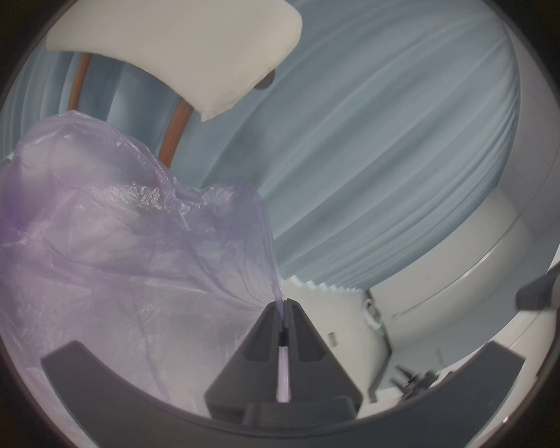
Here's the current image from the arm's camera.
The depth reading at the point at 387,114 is 288mm.
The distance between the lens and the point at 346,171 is 378mm.
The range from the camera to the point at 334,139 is 356mm.
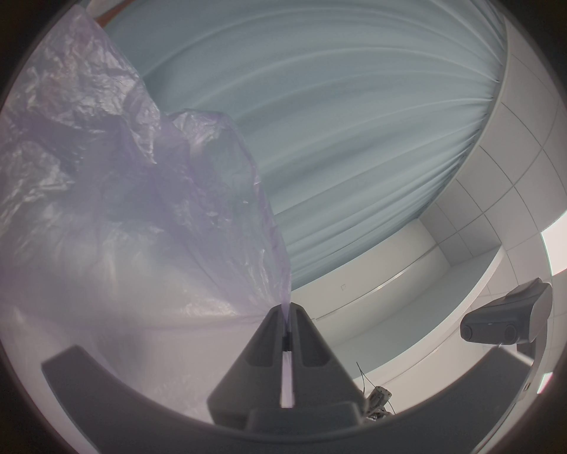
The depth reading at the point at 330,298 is 2020mm.
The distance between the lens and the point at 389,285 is 1906mm.
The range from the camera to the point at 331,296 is 2021mm.
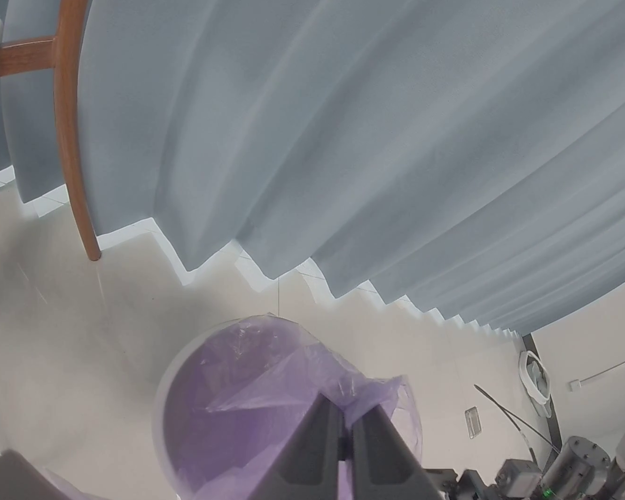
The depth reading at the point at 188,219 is 428mm.
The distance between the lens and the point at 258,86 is 250mm.
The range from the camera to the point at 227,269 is 563mm.
